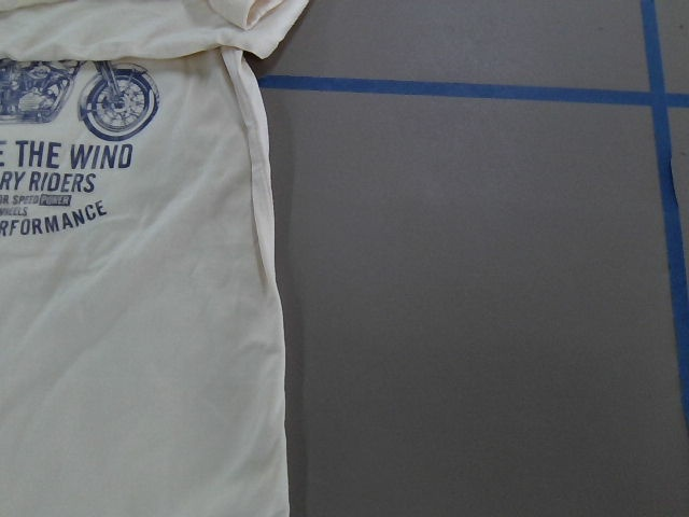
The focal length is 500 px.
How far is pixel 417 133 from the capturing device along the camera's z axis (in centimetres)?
31.7

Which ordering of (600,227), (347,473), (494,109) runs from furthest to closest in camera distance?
(494,109) > (600,227) > (347,473)

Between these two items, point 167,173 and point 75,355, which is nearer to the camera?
point 75,355

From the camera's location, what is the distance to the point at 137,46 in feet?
1.087

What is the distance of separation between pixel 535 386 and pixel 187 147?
9.87 inches

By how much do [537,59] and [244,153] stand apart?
0.663 ft

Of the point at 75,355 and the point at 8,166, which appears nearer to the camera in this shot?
the point at 75,355

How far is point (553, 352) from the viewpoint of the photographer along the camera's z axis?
0.281 metres

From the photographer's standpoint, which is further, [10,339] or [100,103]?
[100,103]

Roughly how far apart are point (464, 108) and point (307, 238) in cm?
13.3

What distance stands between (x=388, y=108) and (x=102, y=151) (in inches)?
7.22

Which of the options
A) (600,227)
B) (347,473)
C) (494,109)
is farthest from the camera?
(494,109)

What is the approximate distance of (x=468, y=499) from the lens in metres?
0.262

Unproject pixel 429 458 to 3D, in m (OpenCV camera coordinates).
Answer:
(0.045, 0.108, 0.267)

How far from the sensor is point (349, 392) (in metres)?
0.277

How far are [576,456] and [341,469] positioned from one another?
0.414 feet

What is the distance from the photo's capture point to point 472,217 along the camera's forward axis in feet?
0.991

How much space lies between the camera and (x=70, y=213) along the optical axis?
0.302 m

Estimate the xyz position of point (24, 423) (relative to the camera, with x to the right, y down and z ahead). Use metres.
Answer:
(-0.175, 0.091, 0.270)

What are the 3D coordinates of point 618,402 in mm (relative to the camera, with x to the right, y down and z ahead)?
(150, 80, 274)

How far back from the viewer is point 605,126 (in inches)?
12.46

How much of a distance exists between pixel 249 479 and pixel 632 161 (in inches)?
11.58

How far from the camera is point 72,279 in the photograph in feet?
0.955
